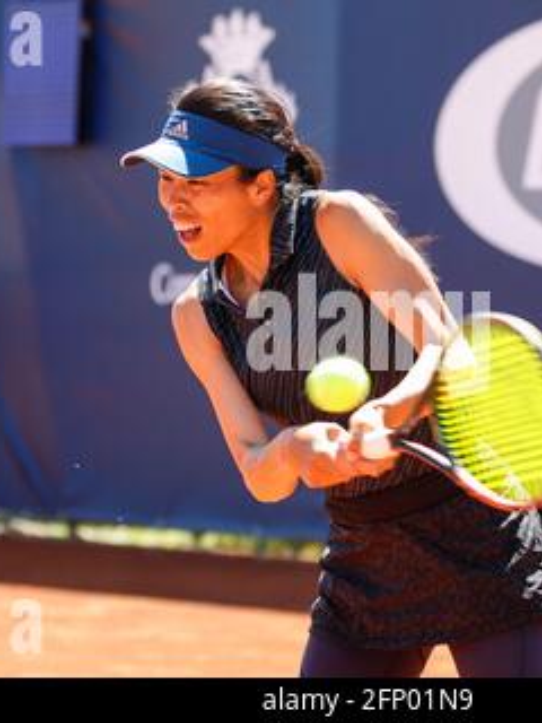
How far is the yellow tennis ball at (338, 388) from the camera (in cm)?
467.6
